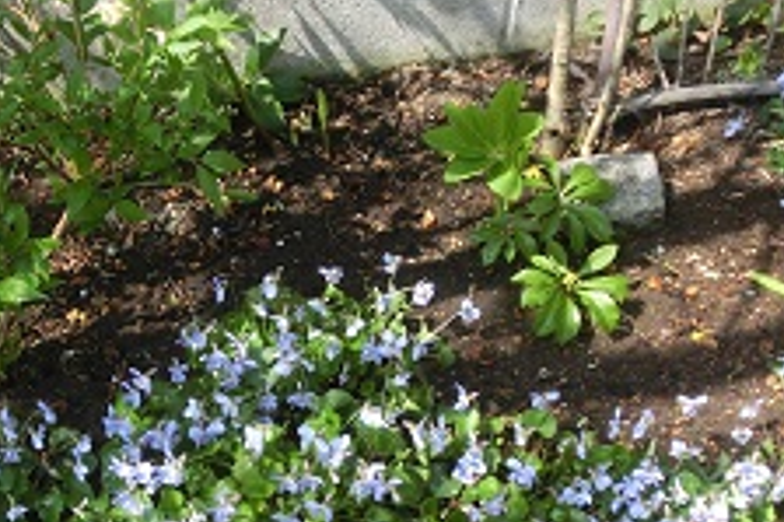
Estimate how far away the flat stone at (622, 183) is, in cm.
126.0
